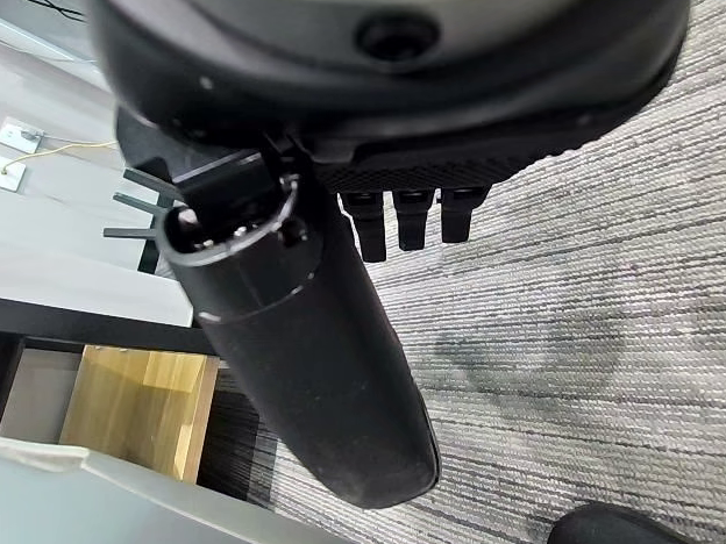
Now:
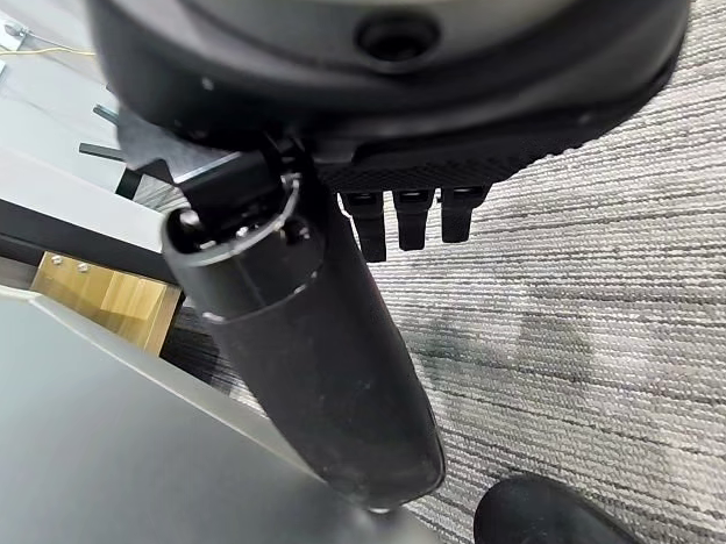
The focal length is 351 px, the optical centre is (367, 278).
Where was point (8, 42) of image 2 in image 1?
[26, 146]
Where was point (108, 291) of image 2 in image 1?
[149, 366]
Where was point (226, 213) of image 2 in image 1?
on the gripper
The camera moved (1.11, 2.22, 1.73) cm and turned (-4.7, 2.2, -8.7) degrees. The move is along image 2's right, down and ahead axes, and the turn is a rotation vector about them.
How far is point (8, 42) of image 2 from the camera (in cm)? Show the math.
Match in image 1: (26, 146)
Lens distortion: small
Corrected for the turn = (26, 146) rotated by (4.7, -2.2, 8.7) degrees = (12, 50)
Shift in y = 50 - 42 = 8 px, too small to triangulate
Depth by eye: about 90.5 cm
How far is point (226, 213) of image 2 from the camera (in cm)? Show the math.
Match in image 1: it moves with the camera, so can't triangulate
Depth by eye: about 6.2 cm
